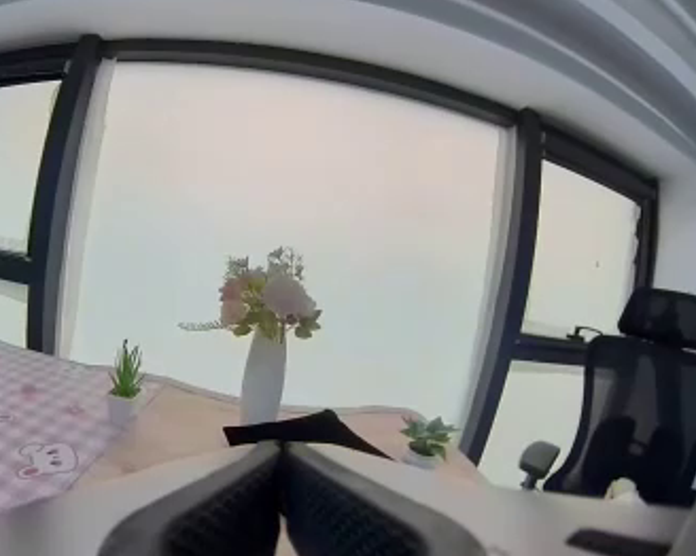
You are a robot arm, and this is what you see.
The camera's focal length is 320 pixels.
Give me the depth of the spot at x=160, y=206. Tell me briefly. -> It's 95.9 cm away.
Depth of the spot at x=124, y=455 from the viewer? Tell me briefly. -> I'd say 35.5 cm.
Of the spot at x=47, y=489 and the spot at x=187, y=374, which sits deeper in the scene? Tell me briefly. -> The spot at x=187, y=374 is further away.
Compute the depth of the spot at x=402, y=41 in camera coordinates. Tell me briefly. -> 88.0 cm, roughly.
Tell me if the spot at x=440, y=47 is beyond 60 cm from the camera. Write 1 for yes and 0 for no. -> 1
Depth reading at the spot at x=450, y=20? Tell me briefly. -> Depth: 79.1 cm.
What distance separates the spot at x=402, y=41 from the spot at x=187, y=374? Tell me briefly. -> Best guess: 130.6 cm.
